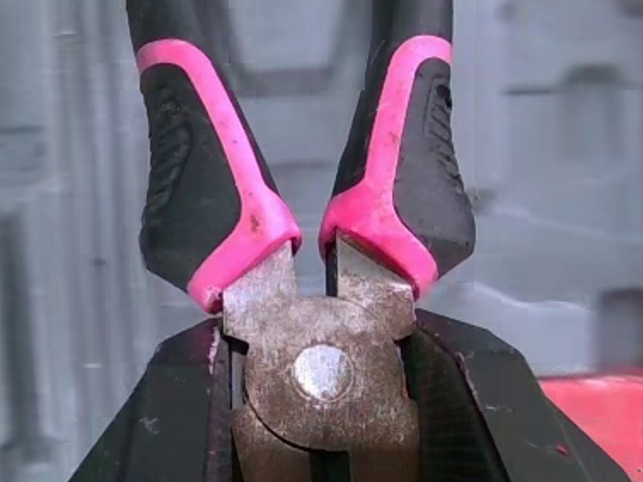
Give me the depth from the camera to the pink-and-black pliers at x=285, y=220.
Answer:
The photo places the pink-and-black pliers at x=285, y=220 at a depth of 88 millimetres.
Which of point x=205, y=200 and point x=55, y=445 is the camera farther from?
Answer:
From the camera's viewpoint, the farther of point x=205, y=200 and point x=55, y=445 is point x=55, y=445.
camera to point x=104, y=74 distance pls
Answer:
The z-distance from the camera to point x=104, y=74 is 129 millimetres.
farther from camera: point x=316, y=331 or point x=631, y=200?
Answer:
Of point x=316, y=331 and point x=631, y=200, the one with the larger depth is point x=631, y=200.
